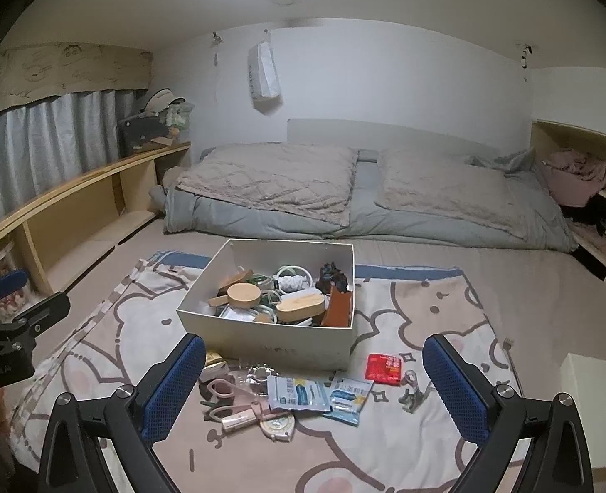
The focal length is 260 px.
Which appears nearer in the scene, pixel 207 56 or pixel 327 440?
pixel 327 440

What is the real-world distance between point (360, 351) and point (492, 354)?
0.921ft

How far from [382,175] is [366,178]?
0.085 m

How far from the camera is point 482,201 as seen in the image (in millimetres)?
833

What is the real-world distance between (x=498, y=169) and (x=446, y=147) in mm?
301

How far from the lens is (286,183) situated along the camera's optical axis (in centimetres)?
95.9

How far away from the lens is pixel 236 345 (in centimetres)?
41.5

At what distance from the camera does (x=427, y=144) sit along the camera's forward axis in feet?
3.660

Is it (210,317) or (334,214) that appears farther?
(334,214)

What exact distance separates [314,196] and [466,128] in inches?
36.76

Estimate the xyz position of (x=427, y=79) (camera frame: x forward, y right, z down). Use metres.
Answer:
(0.970, 0.604, -0.846)

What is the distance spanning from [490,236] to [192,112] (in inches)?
61.42

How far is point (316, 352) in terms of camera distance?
0.392m

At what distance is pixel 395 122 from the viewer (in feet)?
3.636

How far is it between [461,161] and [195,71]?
1.468 m

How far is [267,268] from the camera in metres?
0.645

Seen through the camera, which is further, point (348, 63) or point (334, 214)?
point (348, 63)

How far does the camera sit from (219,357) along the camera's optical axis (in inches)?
15.50

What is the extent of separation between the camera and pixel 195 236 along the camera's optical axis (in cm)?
92.6

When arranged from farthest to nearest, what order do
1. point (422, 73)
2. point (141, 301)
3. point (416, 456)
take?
point (422, 73)
point (141, 301)
point (416, 456)

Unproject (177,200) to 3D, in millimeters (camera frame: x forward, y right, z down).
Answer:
(904, -489, -184)

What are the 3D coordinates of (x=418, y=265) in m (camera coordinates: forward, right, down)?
(0.736, 0.356, 0.055)

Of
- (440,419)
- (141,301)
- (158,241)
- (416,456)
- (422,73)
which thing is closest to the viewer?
(416,456)
